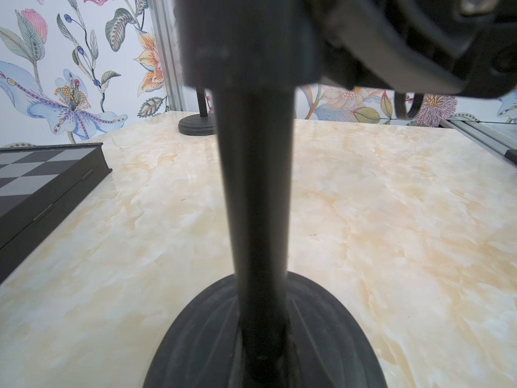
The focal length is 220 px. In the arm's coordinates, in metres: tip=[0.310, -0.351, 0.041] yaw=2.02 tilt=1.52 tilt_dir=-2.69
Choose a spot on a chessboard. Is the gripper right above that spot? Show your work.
Chessboard: at (21, 188)
Where the gripper would land: (266, 365)
Error right in the picture ≈ -0.220 m
Error up in the picture ≈ 0.113 m
Picture right, in the arm's axes = (cos(yaw), sin(yaw)) = (cos(2.02), sin(2.02)) = (-0.434, 0.901)
Picture up, in the arm's axes = (-sin(yaw), cos(yaw)) = (-0.901, -0.434)
Move = error right * picture right + error up * picture up = -0.220 * (-0.434, 0.901) + 0.113 * (-0.901, -0.434) = (-0.006, -0.247) m
New position = tip + move = (0.310, -0.351) + (-0.006, -0.247) = (0.304, -0.598) m
Length of the move = sqrt((-0.006)^2 + (-0.247)^2) = 0.247 m
Lined up (within 0.02 m)? 0.247 >= 0.02, so no
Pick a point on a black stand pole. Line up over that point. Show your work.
Black stand pole: at (197, 124)
Where the gripper would land: (266, 365)
Error right in the picture ≈ -0.137 m
Error up in the picture ≈ 0.393 m
Picture right, in the arm's axes = (cos(yaw), sin(yaw)) = (cos(2.02), sin(2.02)) = (-0.434, 0.901)
Picture up, in the arm's axes = (-sin(yaw), cos(yaw)) = (-0.901, -0.434)
Move = error right * picture right + error up * picture up = -0.137 * (-0.434, 0.901) + 0.393 * (-0.901, -0.434) = (-0.295, -0.294) m
New position = tip + move = (0.310, -0.351) + (-0.295, -0.294) = (0.015, -0.645) m
Length of the move = sqrt((-0.295)^2 + (-0.294)^2) = 0.416 m
Lined up already (within 0.02 m)? 0.416 >= 0.02, so no
